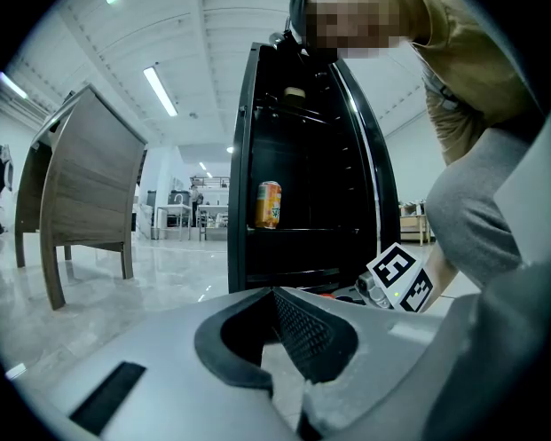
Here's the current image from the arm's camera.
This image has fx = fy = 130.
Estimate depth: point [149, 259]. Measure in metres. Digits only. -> 0.874
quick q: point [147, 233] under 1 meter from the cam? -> No.
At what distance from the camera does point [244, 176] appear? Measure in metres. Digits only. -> 0.245
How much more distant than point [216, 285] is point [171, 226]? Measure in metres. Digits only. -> 2.562
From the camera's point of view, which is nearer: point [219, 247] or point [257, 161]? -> point [257, 161]
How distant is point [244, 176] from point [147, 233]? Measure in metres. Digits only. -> 3.929
